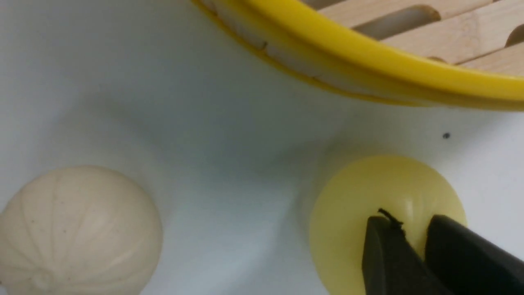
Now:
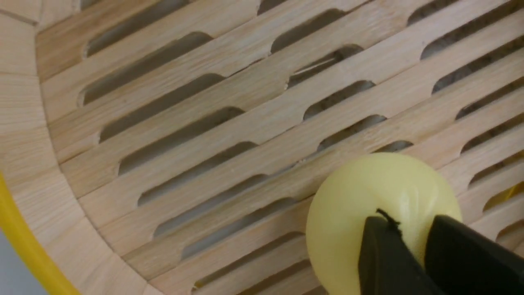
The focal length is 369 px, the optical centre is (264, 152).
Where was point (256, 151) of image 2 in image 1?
out of view
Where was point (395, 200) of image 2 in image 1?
moved
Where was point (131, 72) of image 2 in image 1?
out of view
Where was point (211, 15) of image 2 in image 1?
out of view
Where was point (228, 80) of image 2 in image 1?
out of view
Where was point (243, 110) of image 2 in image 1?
out of view
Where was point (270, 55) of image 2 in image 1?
out of view
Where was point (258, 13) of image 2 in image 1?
out of view
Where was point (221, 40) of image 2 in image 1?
out of view
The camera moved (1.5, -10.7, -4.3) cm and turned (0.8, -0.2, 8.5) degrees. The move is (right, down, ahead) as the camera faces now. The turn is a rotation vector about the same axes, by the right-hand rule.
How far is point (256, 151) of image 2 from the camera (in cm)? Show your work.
In image 1: out of view, so can't triangulate
Estimated depth ≈ 14.4 cm
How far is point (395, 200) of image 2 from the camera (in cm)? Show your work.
In image 1: it moved, so can't triangulate
Estimated depth ≈ 11.3 cm
